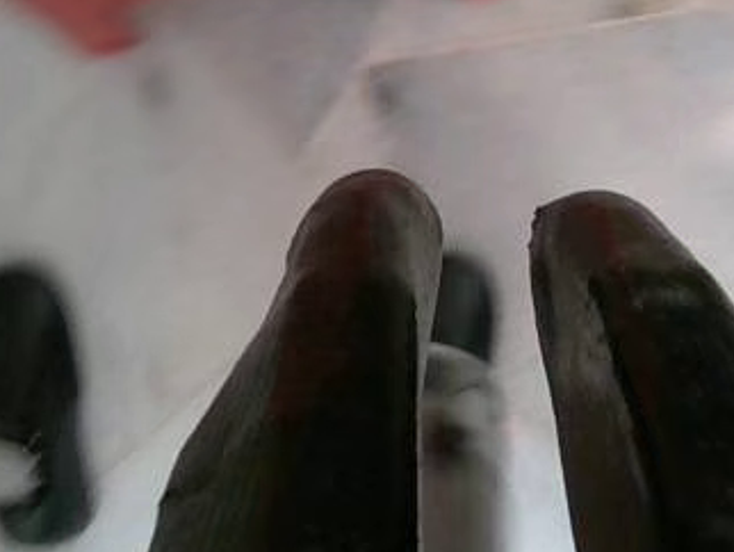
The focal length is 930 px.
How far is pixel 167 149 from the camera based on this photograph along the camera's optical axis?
670mm

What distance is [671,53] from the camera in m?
0.605

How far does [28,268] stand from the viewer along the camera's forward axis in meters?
0.694

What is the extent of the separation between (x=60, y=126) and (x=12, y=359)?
0.557 feet

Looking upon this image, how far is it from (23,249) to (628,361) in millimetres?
685

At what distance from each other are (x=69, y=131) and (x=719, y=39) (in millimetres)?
465

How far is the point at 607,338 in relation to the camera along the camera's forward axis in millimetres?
70

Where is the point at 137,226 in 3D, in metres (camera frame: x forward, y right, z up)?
(0.680, -0.165, 0.037)

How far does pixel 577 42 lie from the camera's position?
0.614 meters

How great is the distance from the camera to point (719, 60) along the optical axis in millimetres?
600

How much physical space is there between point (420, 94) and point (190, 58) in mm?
169

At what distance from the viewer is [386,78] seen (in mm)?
638

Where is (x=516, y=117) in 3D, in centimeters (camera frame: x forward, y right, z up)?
(62.7, 10.2, 11.0)

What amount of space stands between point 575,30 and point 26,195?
413mm

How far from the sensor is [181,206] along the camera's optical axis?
673 mm

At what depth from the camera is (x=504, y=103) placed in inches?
24.68

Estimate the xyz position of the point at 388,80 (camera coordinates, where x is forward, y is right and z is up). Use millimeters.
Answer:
(638, 14, 137)

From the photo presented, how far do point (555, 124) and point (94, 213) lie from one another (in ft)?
1.104
